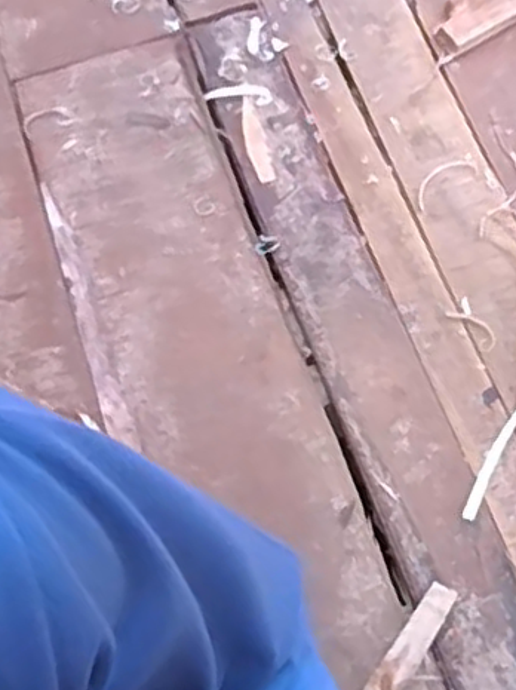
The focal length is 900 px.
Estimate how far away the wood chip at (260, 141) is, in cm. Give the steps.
Opposite edges: (243, 98), (269, 184)
Physical size ≈ 9.1 cm
Size in the image = √((269 − 243)² + (184 − 98)²) = 90 px
Depth = focal length × physical size / size in the image = 900 × 9.1 / 90 = 91.0 cm
